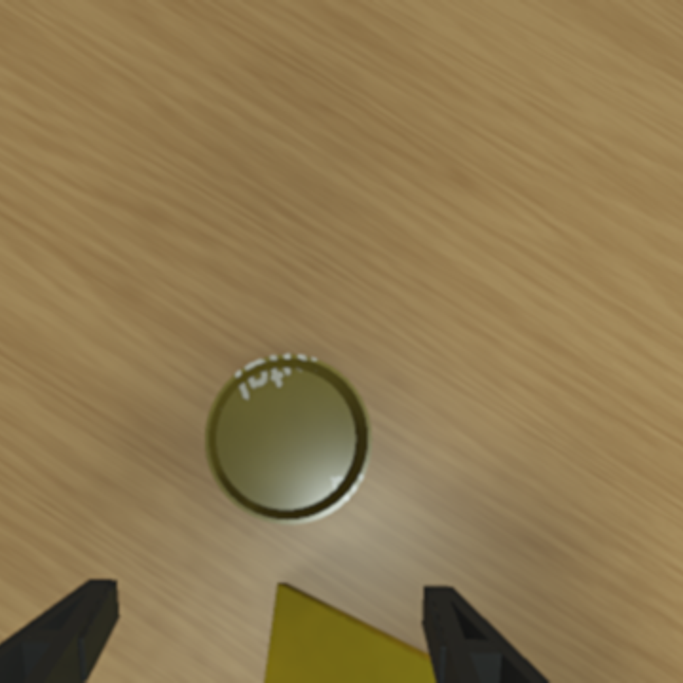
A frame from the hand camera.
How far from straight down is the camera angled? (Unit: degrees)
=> 12
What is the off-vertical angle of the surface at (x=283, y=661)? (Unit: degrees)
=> 30
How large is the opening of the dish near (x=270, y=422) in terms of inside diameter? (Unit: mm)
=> 51
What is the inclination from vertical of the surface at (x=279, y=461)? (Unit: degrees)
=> 90
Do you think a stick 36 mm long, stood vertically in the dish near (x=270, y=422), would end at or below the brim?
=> No.
